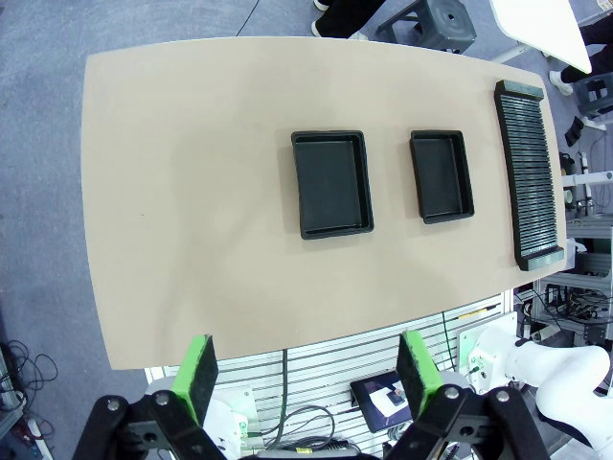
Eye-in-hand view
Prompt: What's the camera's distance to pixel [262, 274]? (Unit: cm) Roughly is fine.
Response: Approximately 61 centimeters.

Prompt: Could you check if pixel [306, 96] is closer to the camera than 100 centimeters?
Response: Yep.

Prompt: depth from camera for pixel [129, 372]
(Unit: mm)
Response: Approximately 1338 millimeters.

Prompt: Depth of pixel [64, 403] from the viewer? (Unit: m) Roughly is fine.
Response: Approximately 1.25 meters.

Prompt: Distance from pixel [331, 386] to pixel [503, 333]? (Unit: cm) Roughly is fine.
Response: Approximately 52 centimeters.

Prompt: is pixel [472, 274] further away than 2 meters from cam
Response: Nope.

